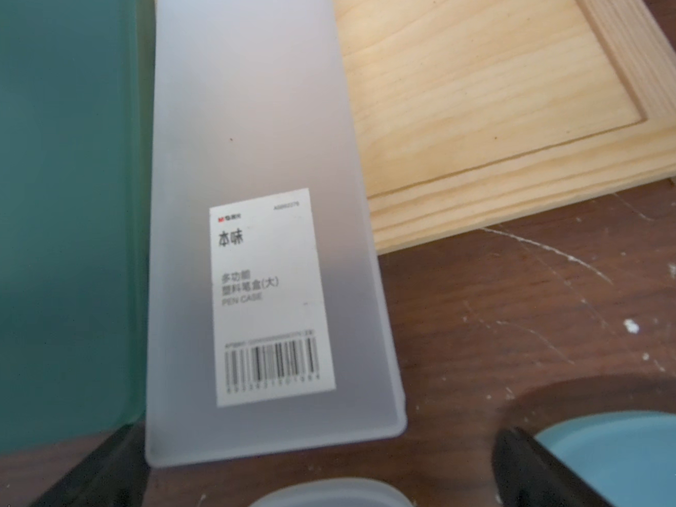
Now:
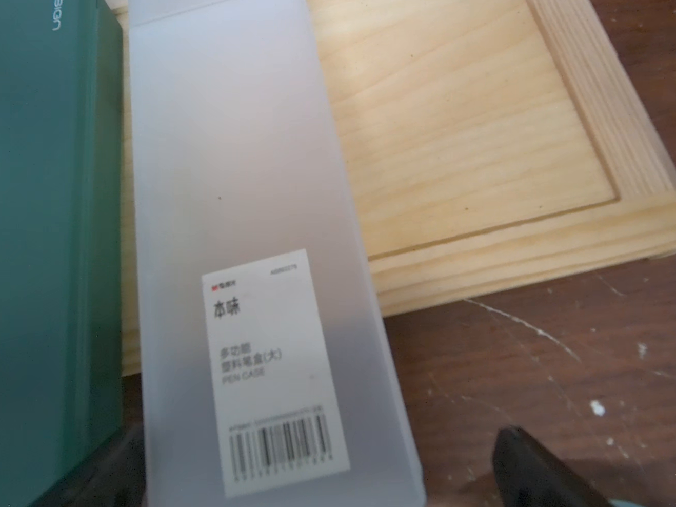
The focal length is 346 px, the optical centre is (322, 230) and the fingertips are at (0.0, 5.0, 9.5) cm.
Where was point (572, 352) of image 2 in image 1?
[603, 275]
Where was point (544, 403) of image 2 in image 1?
[578, 324]
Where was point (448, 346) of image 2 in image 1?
[480, 275]
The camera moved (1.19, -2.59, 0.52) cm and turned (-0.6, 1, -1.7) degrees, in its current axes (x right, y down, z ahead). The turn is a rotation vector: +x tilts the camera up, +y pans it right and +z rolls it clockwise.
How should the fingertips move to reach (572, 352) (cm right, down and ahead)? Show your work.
Match in image 1: (603, 275)
Lens distortion: small
With the camera's turn undone = (603, 275) rotated by (0.6, -1, 1.7) degrees = (591, 279)
Disparity in y = 279 - 352 = -73 px
Pixels from centre = 279 - 230 = 49 px
Depth = (focal length × move down - pixels from centre × move ahead) / disparity = (346 × (-2.59) - 49 × 0.52) / (-73) = (-896.14 - 25.48) / (-73) = -921.62 / (-73) = 12.6 cm
Right of the camera ≈ 9.1 cm
Down from the camera ≈ 4.1 cm
Offset = (right, down, depth) - fingertips = (9.1, 4.1, 12.6) - (0.0, 5.0, 9.5) = (9.1, -0.9, 3.1) cm
Between the fingers? no
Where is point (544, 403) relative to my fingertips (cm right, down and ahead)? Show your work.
Match in image 1: (578, 324)
Lens distortion: small
With the camera's turn undone = (578, 324) rotated by (0.6, -1, 1.7) degrees = (565, 326)
Disparity in y = 326 - 403 = -77 px
Pixels from centre = 326 - 230 = 96 px
Depth = (focal length × move down - pixels from centre × move ahead) / disparity = (346 × (-2.59) - 96 × 0.52) / (-77) = (-896.14 - 49.92) / (-77) = -946.06 / (-77) = 12.3 cm
Right of the camera ≈ 7.9 cm
Down from the camera ≈ 5.7 cm
Offset = (right, down, depth) - fingertips = (7.9, 5.7, 12.3) - (0.0, 5.0, 9.5) = (7.9, 0.7, 2.8) cm
Between the fingers? no
